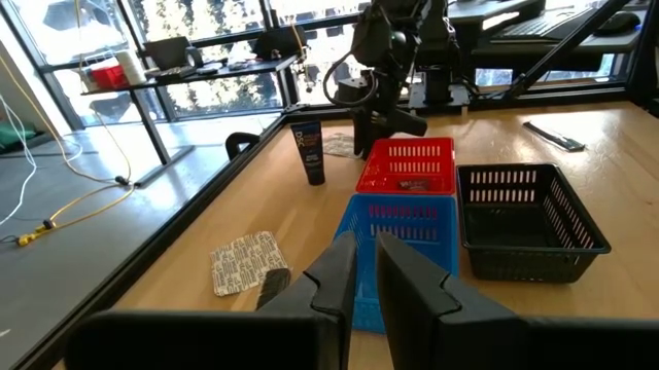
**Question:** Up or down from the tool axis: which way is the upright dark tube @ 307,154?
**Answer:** down

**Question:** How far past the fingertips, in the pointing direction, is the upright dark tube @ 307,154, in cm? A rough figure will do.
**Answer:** 41 centimetres

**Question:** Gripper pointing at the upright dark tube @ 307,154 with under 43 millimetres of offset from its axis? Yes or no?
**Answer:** no

